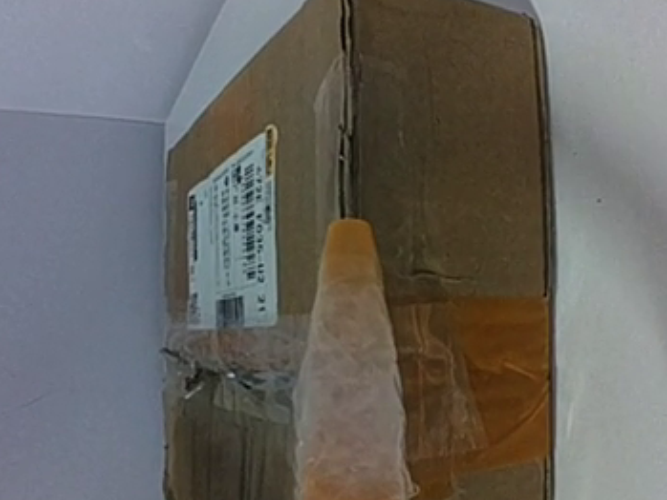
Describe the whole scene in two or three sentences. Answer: A worn cardboard box with a printed shipping label stands against pale surfaces. Clear and orange-brown tape is stuck across its sides, and some of it looks wrinkled or torn. An orange, tapered object partly covered in a whitish, translucent wrap reaches up from the bottom edge in front of the box.
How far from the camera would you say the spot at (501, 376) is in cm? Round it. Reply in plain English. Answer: It's about 19 cm away.
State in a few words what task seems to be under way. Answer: Handling a taped parcel
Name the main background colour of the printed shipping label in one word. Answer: White
